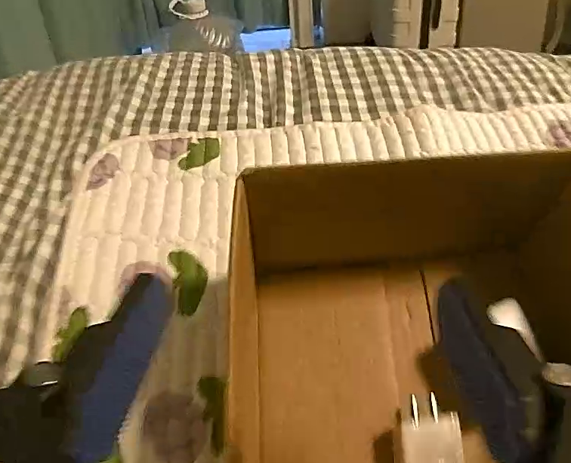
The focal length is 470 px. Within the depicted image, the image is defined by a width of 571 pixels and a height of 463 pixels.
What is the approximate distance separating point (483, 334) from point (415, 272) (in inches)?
9.49

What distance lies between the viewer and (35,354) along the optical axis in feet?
0.867

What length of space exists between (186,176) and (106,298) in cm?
12.8

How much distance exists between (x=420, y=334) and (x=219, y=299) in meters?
0.140

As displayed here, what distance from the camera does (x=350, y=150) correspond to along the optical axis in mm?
396

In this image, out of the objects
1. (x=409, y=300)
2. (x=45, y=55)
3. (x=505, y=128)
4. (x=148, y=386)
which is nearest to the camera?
(x=148, y=386)

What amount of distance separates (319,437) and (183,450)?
82 millimetres

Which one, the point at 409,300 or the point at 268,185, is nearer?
the point at 268,185

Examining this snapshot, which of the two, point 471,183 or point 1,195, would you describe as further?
point 1,195

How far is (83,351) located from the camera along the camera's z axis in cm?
8.9

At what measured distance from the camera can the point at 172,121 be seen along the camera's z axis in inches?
16.81

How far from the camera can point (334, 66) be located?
486mm

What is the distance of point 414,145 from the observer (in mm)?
390

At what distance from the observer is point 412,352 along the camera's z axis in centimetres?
29.5

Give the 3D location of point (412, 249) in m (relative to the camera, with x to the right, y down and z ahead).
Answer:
(0.089, 0.014, 0.321)

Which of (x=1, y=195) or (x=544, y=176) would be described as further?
(x=1, y=195)

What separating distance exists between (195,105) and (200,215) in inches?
5.53

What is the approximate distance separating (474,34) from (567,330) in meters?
1.688

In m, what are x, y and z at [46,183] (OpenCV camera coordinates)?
(-0.205, -0.035, 0.359)

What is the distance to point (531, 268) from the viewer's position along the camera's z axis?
0.320 meters

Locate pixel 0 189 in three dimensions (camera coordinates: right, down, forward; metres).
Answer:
(-0.249, -0.028, 0.351)

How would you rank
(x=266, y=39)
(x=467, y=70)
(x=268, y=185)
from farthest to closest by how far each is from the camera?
(x=266, y=39)
(x=467, y=70)
(x=268, y=185)

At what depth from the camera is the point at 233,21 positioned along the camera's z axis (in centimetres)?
143.7
